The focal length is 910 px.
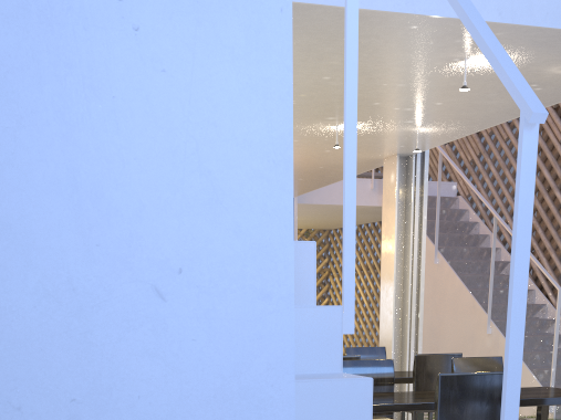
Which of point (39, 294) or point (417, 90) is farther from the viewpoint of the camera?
point (417, 90)

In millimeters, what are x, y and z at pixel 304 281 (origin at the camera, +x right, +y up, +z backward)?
(36, -99, -1449)

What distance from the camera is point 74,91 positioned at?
1.25 feet

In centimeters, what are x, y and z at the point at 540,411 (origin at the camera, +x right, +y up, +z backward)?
(87, -62, -306)

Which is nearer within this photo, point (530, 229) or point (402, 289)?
point (530, 229)

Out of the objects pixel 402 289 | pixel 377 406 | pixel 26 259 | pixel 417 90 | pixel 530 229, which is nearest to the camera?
pixel 26 259

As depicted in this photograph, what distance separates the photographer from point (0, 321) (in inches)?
14.3

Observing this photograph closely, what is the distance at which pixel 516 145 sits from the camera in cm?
634

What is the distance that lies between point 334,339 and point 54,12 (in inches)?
39.2

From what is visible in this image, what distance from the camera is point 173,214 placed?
388 mm

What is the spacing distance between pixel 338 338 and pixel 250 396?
0.96 metres

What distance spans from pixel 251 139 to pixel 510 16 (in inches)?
91.3

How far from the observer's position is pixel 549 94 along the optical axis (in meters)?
3.38

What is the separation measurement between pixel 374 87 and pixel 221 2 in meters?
2.91

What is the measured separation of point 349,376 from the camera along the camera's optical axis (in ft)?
4.13

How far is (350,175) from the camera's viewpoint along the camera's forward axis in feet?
4.54

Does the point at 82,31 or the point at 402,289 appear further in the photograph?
the point at 402,289

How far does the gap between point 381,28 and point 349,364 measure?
0.95 m

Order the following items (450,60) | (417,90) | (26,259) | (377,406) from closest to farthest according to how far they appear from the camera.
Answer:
(26,259) < (377,406) < (450,60) < (417,90)

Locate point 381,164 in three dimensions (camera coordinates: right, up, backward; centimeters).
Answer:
(48, 19, -485)

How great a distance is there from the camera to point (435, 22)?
102 inches

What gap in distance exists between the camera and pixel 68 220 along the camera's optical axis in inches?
14.8

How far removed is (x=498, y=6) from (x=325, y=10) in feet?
1.42
